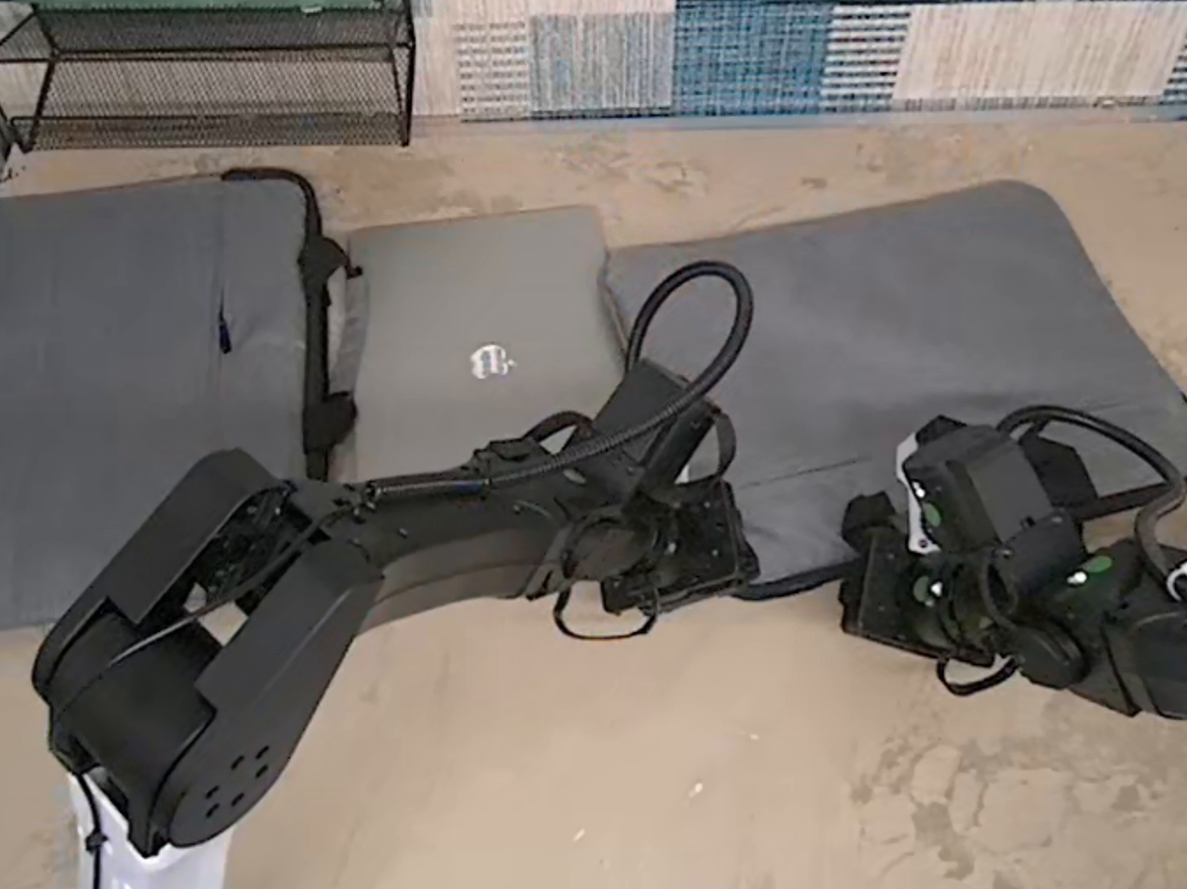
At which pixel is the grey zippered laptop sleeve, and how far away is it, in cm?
(221, 305), 107.5 cm
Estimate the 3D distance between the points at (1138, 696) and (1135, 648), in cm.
2.8
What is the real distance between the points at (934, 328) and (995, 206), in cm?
15.7
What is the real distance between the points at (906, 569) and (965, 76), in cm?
58.0
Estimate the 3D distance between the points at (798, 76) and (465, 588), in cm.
74.4
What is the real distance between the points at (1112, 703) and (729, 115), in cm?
72.1
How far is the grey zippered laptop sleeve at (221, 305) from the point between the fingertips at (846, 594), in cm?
53.4
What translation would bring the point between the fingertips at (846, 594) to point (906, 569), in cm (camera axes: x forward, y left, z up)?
-9.5, -1.8, 3.9
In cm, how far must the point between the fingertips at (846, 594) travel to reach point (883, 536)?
11.0
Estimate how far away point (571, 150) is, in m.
1.21
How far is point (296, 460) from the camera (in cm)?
97.5
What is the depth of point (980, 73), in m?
1.25
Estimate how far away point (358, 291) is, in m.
1.08
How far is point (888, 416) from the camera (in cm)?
100.8
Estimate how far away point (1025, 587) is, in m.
0.71
